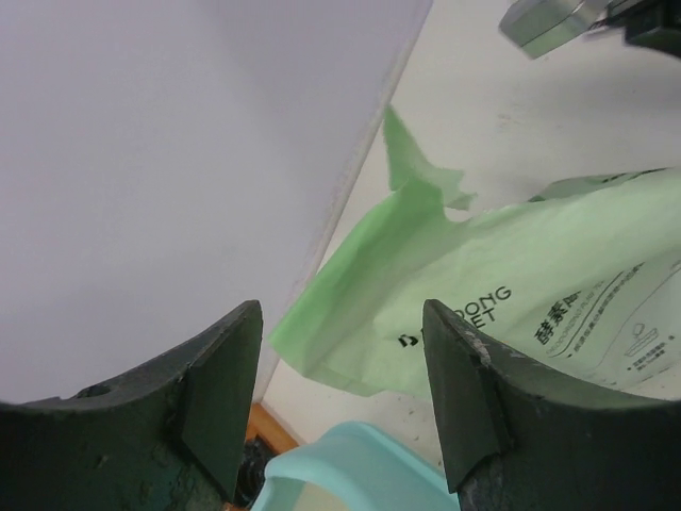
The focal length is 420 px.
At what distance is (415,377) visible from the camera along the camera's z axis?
8.81 inches

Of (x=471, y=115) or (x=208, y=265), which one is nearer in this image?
(x=471, y=115)

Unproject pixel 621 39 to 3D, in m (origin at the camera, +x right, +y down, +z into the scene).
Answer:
(0.268, -0.209, 0.400)

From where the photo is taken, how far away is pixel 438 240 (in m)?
0.215

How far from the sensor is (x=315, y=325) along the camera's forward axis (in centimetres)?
20.0

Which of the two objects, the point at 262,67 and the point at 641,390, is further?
the point at 262,67

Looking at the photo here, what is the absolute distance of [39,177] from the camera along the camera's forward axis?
1.515 ft

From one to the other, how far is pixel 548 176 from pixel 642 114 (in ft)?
0.320

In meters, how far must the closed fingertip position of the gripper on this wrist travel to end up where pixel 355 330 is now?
0.074

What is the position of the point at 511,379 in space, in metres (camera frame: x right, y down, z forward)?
(0.031, 0.023, 0.077)

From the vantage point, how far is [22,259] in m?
0.474

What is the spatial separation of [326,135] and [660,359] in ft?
1.708

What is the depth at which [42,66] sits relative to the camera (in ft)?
1.437

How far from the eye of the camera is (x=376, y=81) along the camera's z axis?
2.212ft

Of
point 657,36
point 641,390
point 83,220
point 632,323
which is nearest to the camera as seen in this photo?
point 657,36

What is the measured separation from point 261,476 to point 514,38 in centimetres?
59.1

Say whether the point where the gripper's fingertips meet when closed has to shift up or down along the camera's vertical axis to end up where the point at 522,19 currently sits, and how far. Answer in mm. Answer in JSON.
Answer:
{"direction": "up", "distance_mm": 116}

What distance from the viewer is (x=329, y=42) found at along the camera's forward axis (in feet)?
2.001

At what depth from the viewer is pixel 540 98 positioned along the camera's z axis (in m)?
0.483

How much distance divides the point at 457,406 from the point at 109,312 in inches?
21.92

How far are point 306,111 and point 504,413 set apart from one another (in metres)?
0.605

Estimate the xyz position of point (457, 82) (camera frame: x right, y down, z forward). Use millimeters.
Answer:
(157, -247, 592)

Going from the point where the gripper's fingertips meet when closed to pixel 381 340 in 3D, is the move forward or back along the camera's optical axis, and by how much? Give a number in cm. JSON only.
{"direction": "forward", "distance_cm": 7.6}

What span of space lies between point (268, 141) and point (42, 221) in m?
0.298

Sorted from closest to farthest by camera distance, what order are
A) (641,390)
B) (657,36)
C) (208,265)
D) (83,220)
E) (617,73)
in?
(657,36), (641,390), (617,73), (83,220), (208,265)

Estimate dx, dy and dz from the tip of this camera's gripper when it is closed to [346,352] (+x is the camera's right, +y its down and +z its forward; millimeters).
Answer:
(2, 33, 72)

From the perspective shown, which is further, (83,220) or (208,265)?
(208,265)
